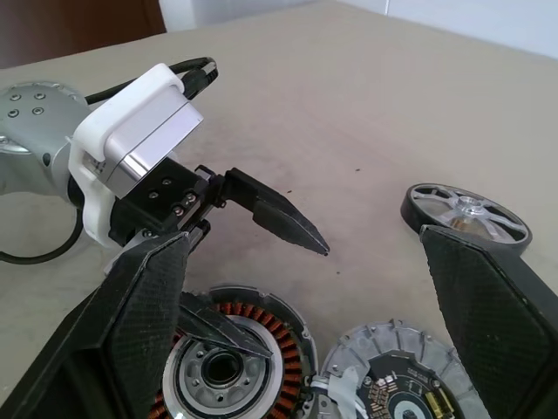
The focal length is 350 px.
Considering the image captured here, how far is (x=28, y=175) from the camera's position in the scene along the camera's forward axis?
18.3 centimetres

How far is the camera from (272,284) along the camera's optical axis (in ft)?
0.69

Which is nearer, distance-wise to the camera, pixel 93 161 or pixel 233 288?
pixel 93 161

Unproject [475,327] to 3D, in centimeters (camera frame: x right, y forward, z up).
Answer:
(4.4, 7.5, -2.6)

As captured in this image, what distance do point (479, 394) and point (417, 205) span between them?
0.587ft

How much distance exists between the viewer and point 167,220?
15.9 centimetres

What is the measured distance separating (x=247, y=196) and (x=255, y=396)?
0.335ft

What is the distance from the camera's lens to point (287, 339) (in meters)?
0.17

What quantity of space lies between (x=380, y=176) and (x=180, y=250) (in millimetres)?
229

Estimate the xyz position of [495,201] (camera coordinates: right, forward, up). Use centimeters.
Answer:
(16.7, 25.9, 0.7)

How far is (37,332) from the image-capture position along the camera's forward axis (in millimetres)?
200

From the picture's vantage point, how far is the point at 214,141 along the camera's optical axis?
1.105ft

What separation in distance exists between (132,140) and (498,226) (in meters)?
0.23

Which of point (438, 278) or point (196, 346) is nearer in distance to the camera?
point (438, 278)

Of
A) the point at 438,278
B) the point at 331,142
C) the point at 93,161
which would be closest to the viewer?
the point at 438,278

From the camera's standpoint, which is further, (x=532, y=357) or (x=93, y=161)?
(x=93, y=161)

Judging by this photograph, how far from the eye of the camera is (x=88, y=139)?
119 mm

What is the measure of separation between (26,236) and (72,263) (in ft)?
0.18

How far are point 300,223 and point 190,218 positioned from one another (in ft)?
0.20

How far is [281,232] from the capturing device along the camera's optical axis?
0.657 feet

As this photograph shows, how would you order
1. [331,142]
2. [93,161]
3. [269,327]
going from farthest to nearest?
[331,142], [269,327], [93,161]

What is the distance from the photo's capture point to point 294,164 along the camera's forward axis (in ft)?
1.00

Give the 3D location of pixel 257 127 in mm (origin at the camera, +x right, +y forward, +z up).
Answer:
(-17, 350, 84)
